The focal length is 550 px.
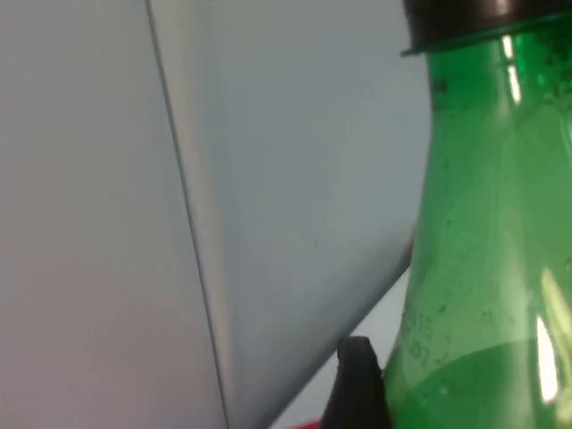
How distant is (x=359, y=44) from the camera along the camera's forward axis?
0.359 meters

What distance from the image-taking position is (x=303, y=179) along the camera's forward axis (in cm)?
35.1

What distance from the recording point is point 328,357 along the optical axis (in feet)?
1.374

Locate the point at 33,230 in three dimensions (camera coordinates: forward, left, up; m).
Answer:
(0.200, 0.093, -0.002)

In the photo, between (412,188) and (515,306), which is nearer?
(515,306)

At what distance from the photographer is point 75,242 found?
217 millimetres

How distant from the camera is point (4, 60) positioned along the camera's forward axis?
173mm

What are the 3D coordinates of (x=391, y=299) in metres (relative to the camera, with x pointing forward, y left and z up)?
(0.447, -0.083, -0.062)

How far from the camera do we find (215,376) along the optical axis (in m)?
0.333

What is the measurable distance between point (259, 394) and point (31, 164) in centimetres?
24.6

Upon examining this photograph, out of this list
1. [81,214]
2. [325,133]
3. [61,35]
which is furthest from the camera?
[325,133]

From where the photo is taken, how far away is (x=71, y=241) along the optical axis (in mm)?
215

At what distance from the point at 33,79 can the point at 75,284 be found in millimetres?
83

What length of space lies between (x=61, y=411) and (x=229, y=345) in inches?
4.56

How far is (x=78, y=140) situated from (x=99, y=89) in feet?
0.068

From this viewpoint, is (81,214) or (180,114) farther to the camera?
(180,114)

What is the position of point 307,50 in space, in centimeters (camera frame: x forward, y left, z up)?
(31.1, -1.0, 9.8)

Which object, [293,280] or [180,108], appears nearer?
[180,108]

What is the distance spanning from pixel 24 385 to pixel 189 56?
0.494ft

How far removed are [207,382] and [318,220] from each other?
0.434 ft

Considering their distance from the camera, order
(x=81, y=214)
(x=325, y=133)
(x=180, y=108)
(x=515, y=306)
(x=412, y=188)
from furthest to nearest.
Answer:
(x=412, y=188), (x=325, y=133), (x=180, y=108), (x=81, y=214), (x=515, y=306)

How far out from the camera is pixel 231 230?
0.993 ft

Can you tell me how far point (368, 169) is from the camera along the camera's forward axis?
43.0 cm
